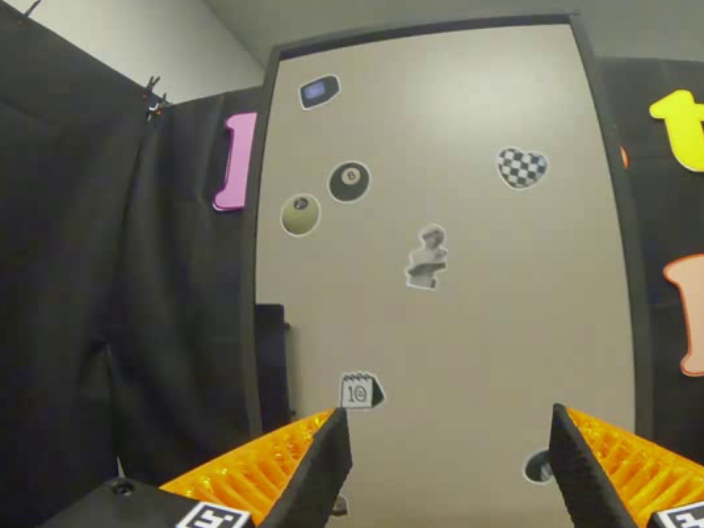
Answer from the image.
- how far away is the closed door seen at (448,309) from the camera in this shot
Measure in cm. Digits only.
= 34.9
- how far away is the point at (376,62) from the camera in this shot
Measure in cm. Digits only.
= 42.9
- how far away is the point at (251,484) from the camera in this shot
Measure in cm. Digits only.
= 9.9
- how far away is the point at (484,222) from the camera in this shot
Measure in cm. Digits only.
= 34.9
- how far away is the point at (318,139) from the camera in this shot
Measure in cm. Digits only.
= 43.3
- how far away is the point at (527,184) from the camera in this shot
Measure in cm. Digits only.
= 33.9
- Estimate the camera's range to the point at (660,130). Measure in cm. Digits only.
= 86.0
- Distance between the point at (116,201) and the point at (660,130) please
Measure in cm. Digits only.
= 163.5
